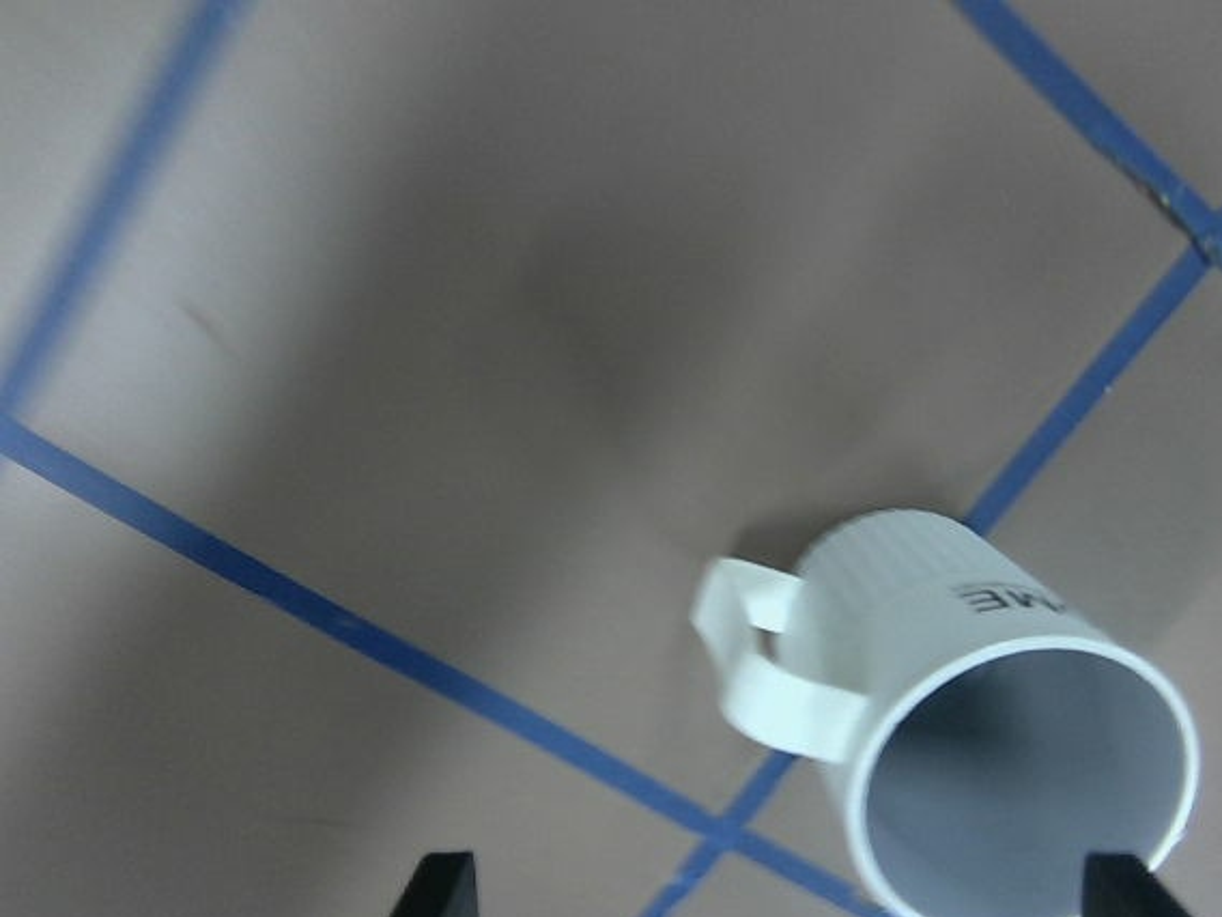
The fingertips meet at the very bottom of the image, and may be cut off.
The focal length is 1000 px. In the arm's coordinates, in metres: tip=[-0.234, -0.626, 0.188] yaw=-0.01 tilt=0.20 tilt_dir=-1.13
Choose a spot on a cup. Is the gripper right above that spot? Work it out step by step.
Cup: at (891, 700)
Spot straight below the gripper: (680, 530)
Gap right in the picture: about 0.045 m
Gap up in the picture: about -0.015 m
Picture right, in the arm's axes = (cos(yaw), sin(yaw)) = (cos(-0.01), sin(-0.01)) = (1.000, -0.010)
Picture up, in the arm's axes = (-sin(yaw), cos(yaw)) = (0.010, 1.000)
Move = gap right * picture right + gap up * picture up = 0.045 * (1.000, -0.010) + (-0.015) * (0.010, 1.000) = (0.045, -0.015) m
Target = tip + move = (-0.234, -0.626) + (0.045, -0.015) = (-0.189, -0.641) m
Length of the move = sqrt(0.045^2 + (-0.015)^2) = 0.047 m
Lined up (within 0.02 m)? 0.047 >= 0.02, so no
